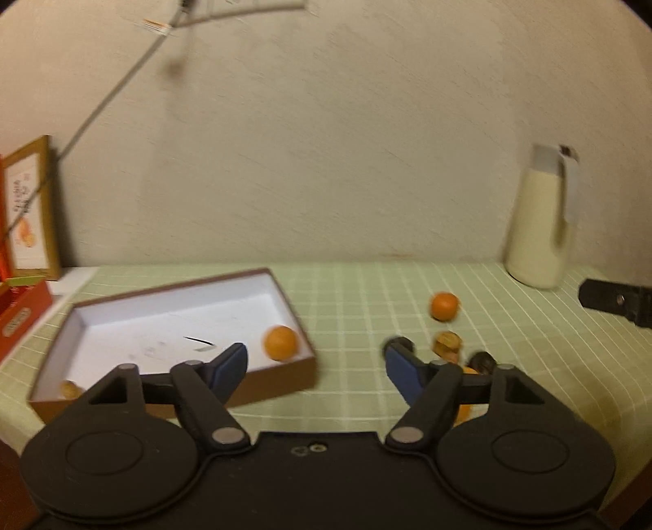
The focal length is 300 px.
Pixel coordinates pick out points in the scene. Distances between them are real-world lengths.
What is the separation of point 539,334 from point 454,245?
0.274m

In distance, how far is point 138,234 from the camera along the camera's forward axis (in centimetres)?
56.8

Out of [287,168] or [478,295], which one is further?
[287,168]

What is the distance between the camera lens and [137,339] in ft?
1.182

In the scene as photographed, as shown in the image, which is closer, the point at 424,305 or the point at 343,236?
the point at 424,305

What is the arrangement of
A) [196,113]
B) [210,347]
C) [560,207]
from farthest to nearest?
[196,113]
[560,207]
[210,347]

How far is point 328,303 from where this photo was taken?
44.9 cm

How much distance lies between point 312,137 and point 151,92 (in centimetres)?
33.4

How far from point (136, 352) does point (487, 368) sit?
1.398 feet

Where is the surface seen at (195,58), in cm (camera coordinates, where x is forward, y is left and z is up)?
(41.7, 22.8, 39.9)

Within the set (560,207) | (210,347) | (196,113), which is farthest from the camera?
(196,113)

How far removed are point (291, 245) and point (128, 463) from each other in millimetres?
550

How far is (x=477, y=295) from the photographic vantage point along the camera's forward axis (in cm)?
45.9

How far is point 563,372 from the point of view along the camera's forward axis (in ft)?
0.926

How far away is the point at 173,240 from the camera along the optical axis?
1.889 ft

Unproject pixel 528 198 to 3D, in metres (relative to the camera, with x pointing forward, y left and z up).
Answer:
(0.446, -0.379, 0.142)

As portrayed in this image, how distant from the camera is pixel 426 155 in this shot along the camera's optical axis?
0.503 metres

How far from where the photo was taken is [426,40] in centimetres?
40.1

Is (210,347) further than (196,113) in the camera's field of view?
No

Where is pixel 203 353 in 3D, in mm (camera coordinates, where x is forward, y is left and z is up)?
(346, 142, -94)

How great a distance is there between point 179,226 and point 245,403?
0.421 m

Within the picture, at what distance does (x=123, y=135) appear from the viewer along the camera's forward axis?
473mm

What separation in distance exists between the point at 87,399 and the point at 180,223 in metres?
0.558
